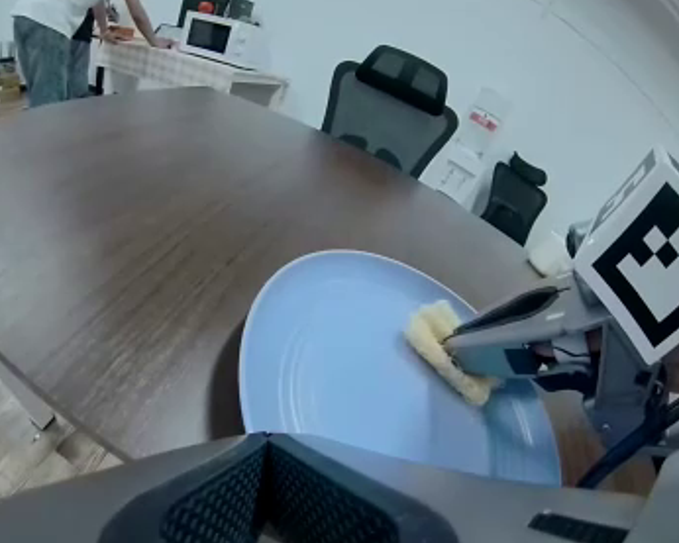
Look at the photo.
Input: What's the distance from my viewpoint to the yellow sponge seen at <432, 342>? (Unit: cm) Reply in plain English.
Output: Roughly 23.5cm.
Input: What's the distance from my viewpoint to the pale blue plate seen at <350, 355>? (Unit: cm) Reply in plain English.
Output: Roughly 20.8cm.
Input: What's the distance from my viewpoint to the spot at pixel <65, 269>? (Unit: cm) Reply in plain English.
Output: Roughly 14.3cm.
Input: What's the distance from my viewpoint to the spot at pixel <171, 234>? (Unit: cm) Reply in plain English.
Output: Roughly 21.6cm.
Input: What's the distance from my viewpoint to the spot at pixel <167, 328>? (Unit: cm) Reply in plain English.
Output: Roughly 15.6cm.
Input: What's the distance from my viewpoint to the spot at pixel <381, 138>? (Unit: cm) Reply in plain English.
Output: Roughly 123.0cm.
